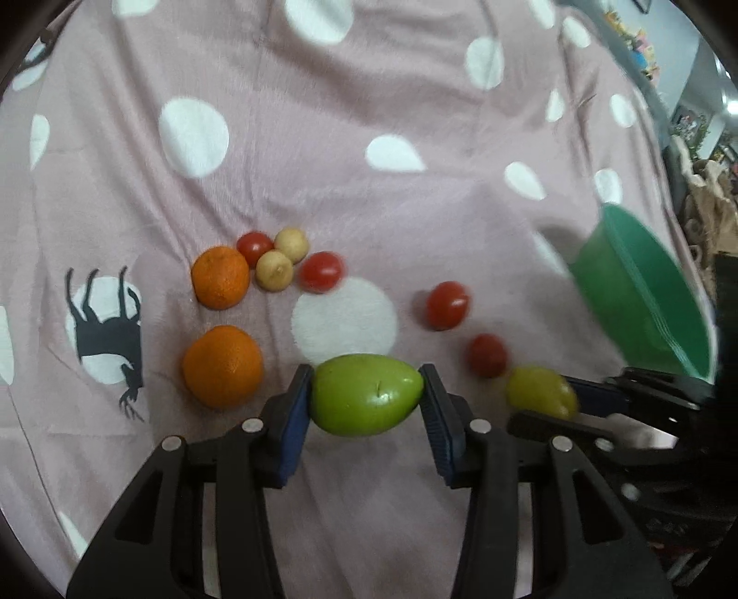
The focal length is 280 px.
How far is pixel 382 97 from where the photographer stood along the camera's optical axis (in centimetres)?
23.3

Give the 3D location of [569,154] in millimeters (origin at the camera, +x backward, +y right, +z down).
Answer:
(-355, 353, -260)

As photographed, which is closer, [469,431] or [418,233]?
[469,431]

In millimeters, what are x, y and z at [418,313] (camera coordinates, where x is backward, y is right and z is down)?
(-202, 35, 8)

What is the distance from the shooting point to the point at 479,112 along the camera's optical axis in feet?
0.925

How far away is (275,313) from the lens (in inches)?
7.31

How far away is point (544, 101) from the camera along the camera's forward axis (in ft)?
0.999

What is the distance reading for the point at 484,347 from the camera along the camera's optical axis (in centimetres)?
18.0

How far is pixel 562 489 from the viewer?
1.85 inches

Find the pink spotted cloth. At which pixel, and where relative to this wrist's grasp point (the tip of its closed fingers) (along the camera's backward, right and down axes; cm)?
(322, 152), offset (-9.9, -4.2, -17.0)

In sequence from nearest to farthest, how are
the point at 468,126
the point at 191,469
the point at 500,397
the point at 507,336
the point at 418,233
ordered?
the point at 191,469 < the point at 500,397 < the point at 507,336 < the point at 418,233 < the point at 468,126

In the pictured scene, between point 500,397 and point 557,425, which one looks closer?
point 557,425

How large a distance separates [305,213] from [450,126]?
0.711ft

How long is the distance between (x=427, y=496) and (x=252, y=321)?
155 mm

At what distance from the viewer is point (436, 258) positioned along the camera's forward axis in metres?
0.229

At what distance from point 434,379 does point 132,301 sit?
0.606 feet

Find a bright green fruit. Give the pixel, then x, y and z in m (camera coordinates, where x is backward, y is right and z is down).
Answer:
[366,395], at (-0.103, -0.001, 0.035)

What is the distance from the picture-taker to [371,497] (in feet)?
0.419

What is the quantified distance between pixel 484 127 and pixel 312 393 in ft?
1.222
